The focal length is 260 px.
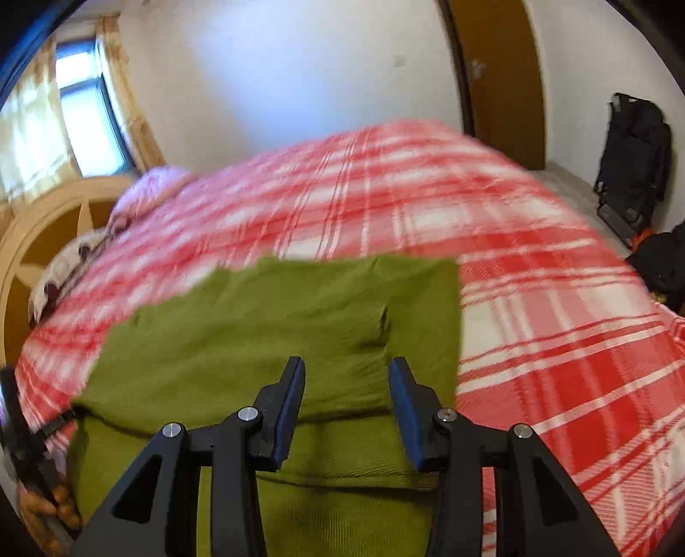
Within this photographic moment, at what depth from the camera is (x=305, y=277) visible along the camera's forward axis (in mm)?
246

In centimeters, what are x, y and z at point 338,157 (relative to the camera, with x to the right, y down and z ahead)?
(-1.9, -36.8, 63.8)

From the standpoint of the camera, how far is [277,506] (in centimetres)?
10.8

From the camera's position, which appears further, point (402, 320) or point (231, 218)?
point (231, 218)

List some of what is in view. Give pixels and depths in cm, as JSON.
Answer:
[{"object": "partly folded green sweater", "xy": [265, 342], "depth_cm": 19.9}]

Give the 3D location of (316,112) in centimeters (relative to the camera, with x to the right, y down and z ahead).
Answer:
(-23.5, -145.4, 173.1)

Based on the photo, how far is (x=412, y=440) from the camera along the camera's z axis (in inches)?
2.79

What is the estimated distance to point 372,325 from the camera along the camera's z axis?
18.0 cm

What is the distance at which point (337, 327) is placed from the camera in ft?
0.628

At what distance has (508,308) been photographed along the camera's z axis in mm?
171

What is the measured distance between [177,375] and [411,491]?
202mm

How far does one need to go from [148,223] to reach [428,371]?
3.704ft

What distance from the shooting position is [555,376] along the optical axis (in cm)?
12.2

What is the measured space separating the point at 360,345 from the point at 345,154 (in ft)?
2.078

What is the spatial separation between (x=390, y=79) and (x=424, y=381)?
2.231m

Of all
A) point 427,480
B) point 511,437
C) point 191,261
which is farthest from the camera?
point 191,261

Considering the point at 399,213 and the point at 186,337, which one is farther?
the point at 399,213

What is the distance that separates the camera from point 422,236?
26.7 cm
